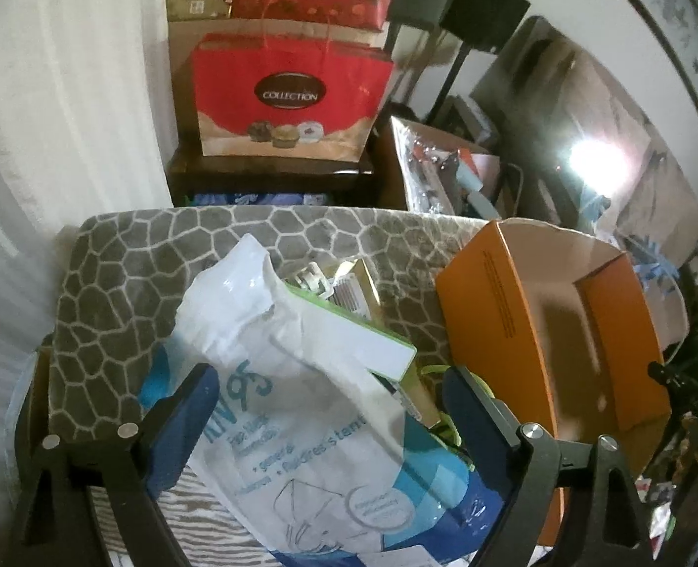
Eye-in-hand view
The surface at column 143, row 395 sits 16.7 cm from the camera.
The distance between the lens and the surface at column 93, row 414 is 15.4 cm.
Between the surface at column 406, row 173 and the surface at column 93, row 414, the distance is 59.6 cm.
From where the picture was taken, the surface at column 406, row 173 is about 55.9 cm away.
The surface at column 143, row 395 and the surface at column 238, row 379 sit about 10.1 cm from each other.
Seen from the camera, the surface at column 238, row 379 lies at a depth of 13.2 cm.
